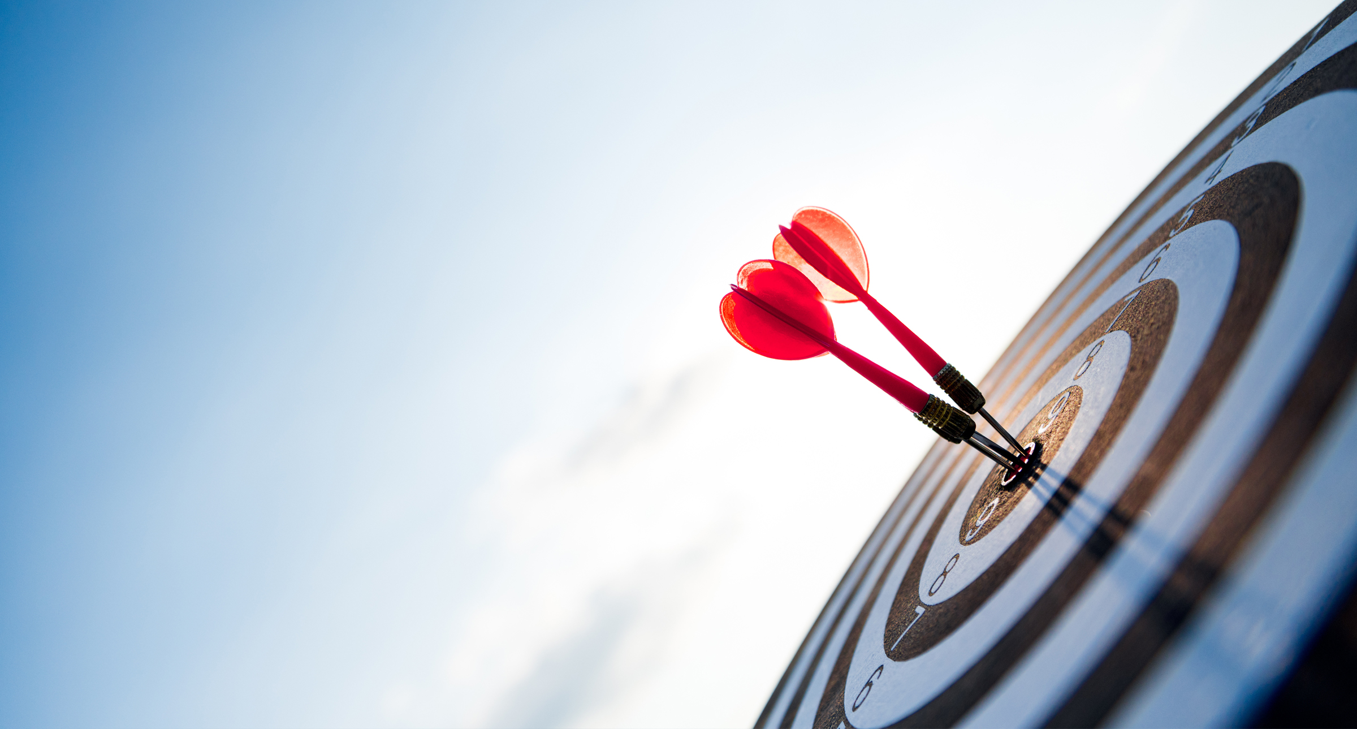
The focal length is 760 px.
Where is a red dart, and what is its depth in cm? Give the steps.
Position in the image: (811, 331)
Edge pixels: (731, 285), (1019, 467)
Span in pixels = sqrt((1019 - 731)**2 + (467 - 285)**2) = 341 px
Actual span ~ 10.6 cm
Depth = focal length * actual span / span in pixels = 760 * 10.6 / 341 = 23.6 cm
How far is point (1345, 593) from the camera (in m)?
0.120
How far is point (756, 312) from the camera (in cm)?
23.9
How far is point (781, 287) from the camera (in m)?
0.243
